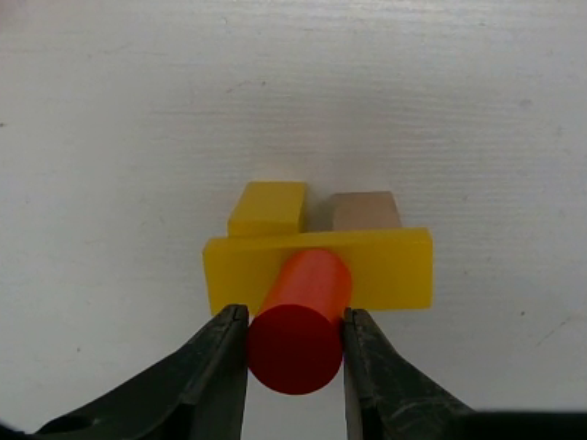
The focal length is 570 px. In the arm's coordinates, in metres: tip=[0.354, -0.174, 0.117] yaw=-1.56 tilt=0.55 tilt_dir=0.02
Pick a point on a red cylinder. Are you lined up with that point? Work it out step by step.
Red cylinder: at (293, 338)
Going straight down, the gripper lands at: (296, 320)
Gap right in the image ~ 0.000 m
Gap up in the image ~ 0.003 m
Image right, in the arm's axes = (cos(yaw), sin(yaw)) = (cos(-1.56), sin(-1.56)) = (0.011, -1.000)
Image up, in the arm's axes = (-sin(yaw), cos(yaw)) = (1.000, 0.011)
Move = gap right * image right + gap up * image up = 0.000 * (0.011, -1.000) + 0.003 * (1.000, 0.011) = (0.003, 0.000) m
Goal = tip + move = (0.354, -0.174) + (0.003, 0.000) = (0.357, -0.174) m
Distance to move = sqrt(0.003**2 + 0.000**2) = 0.003 m
Lined up (within 0.02 m)? 0.003 < 0.02, so yes
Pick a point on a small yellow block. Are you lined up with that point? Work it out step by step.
Small yellow block: at (271, 207)
Going straight down, the gripper lands at: (296, 320)
Gap right in the image ~ -0.013 m
Gap up in the image ~ 0.012 m
Image right, in the arm's axes = (cos(yaw), sin(yaw)) = (cos(-1.56), sin(-1.56)) = (0.011, -1.000)
Image up, in the arm's axes = (-sin(yaw), cos(yaw)) = (1.000, 0.011)
Move = gap right * image right + gap up * image up = -0.013 * (0.011, -1.000) + 0.012 * (1.000, 0.011) = (0.012, 0.013) m
Goal = tip + move = (0.354, -0.174) + (0.012, 0.013) = (0.366, -0.161) m
Distance to move = sqrt(0.012**2 + 0.013**2) = 0.018 m
Lined up (within 0.02 m)? 0.018 < 0.02, so yes
